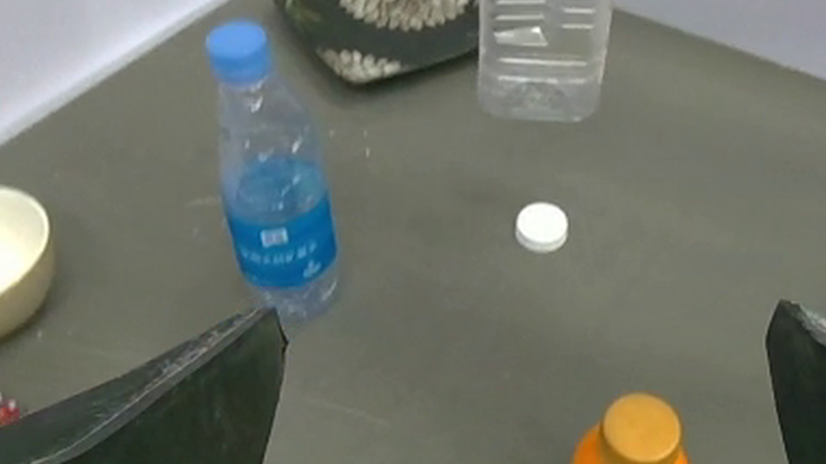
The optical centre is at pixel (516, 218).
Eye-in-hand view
Suppose the camera sits at the origin with axes x right, y down, z forward. Where, in centimeters, is the blue-tinted bottle?
(-14.3, -1.3, 50.6)
